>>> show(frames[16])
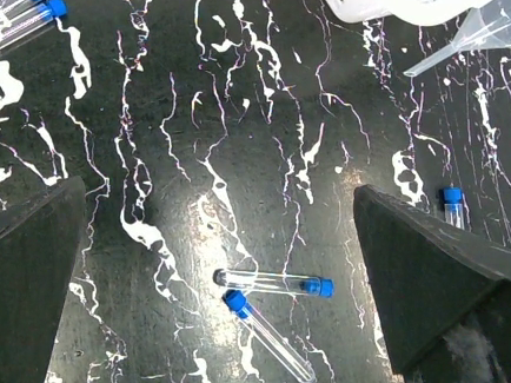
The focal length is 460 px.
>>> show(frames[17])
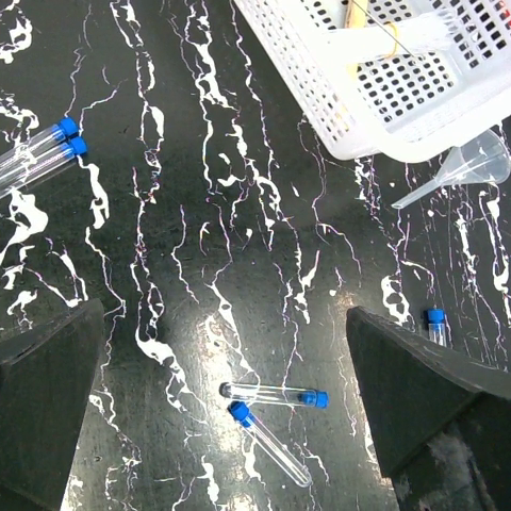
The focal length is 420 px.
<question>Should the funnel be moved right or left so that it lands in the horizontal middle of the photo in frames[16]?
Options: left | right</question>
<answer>left</answer>
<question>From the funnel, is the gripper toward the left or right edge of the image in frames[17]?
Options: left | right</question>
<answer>left</answer>
